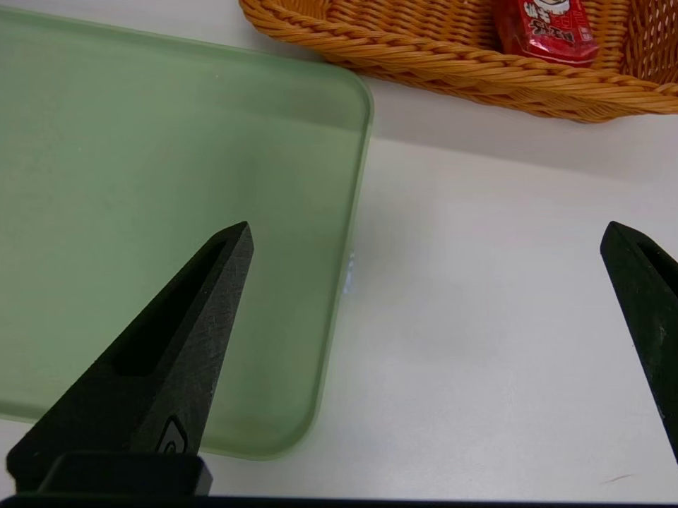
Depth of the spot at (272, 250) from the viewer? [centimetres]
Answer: ~31.6 cm
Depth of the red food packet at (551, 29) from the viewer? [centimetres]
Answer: ~27.1 cm
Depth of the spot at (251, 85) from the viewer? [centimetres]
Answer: ~34.3 cm
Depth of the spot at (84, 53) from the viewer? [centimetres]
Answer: ~35.3 cm
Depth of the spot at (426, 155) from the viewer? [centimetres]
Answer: ~32.7 cm
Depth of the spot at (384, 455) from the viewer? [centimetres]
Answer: ~28.5 cm
